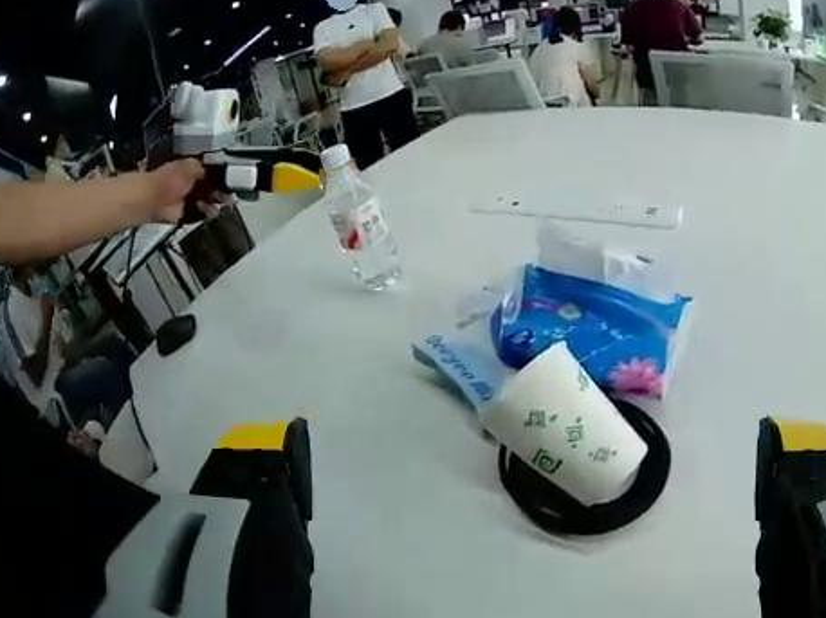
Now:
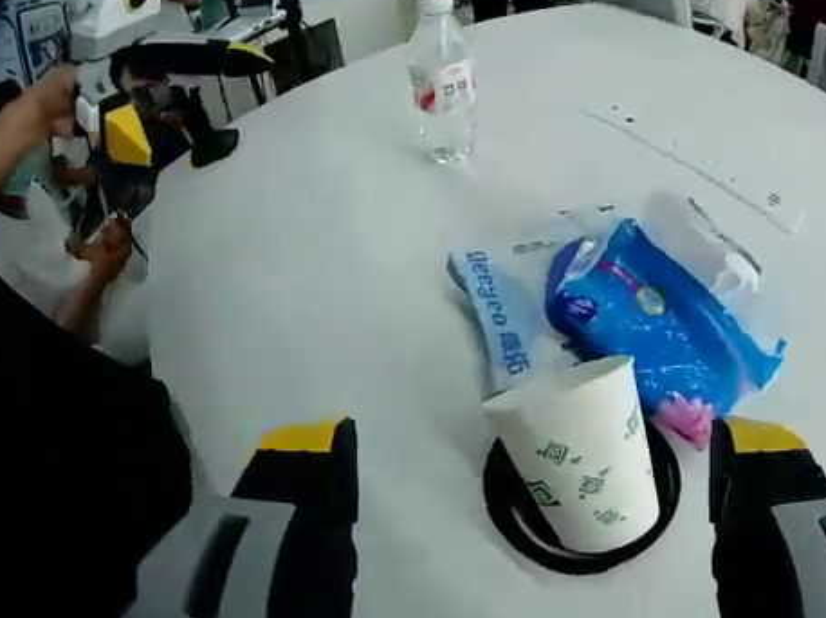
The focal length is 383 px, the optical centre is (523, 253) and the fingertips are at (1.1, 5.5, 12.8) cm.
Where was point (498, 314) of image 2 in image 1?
[466, 372]
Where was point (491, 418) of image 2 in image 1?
[486, 428]
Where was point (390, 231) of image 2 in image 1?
[358, 350]
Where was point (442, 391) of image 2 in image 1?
[447, 446]
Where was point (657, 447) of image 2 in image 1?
[625, 408]
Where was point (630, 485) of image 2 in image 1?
[604, 424]
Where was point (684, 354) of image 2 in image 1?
[610, 335]
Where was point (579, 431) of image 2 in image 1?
[546, 395]
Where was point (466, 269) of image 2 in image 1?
[428, 349]
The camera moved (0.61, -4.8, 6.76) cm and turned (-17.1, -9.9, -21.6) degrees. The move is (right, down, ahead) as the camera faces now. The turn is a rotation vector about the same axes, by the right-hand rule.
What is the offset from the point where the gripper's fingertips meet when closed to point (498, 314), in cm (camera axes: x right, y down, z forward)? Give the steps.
Match in image 1: (466, 372)
Lens distortion: small
With the camera's turn undone = (466, 372) rotated by (17.1, 9.9, 21.6) degrees = (516, 240)
Disparity in y = 240 - 314 = -74 px
Pixels from centre = 240 - 253 = -13 px
Depth = (focal length * move down - pixels from centre * move ahead) / disparity = (383 * (-4.8) - (-13) * 6.76) / (-74) = (-1838.4 - (-87.88)) / (-74) = -1750.52 / (-74) = 23.7 cm
Right of the camera = (x - centre x) * depth / focal length = (498 - 523) * 23.7 / 383 = -1.5 cm
Down from the camera = (y - centre y) * depth / focal length = (314 - 253) * 23.7 / 383 = 3.8 cm
From the fingertips = (right, down, depth) - fingertips = (-1.5, 3.8, 23.7) - (1.1, 5.5, 12.8) = (-2.6, -1.7, 10.9) cm
Between the fingers? no
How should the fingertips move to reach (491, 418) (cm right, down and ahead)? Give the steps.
Match in image 1: (486, 428)
Lens distortion: small
With the camera's turn undone = (486, 428) rotated by (17.1, 9.9, 21.6) degrees = (516, 293)
Disparity in y = 293 - 418 = -125 px
Pixels from centre = 293 - 253 = 40 px
Depth = (focal length * move down - pixels from centre * move ahead) / disparity = (383 * (-4.8) - 40 * 6.76) / (-125) = (-1838.4 - 270.4) / (-125) = -2108.8 / (-125) = 16.9 cm
Right of the camera: about -1.5 cm
Down from the camera: about 7.9 cm
From the fingertips = (right, down, depth) - fingertips = (-1.5, 7.9, 16.9) - (1.1, 5.5, 12.8) = (-2.6, 2.4, 4.1) cm
Between the fingers? no
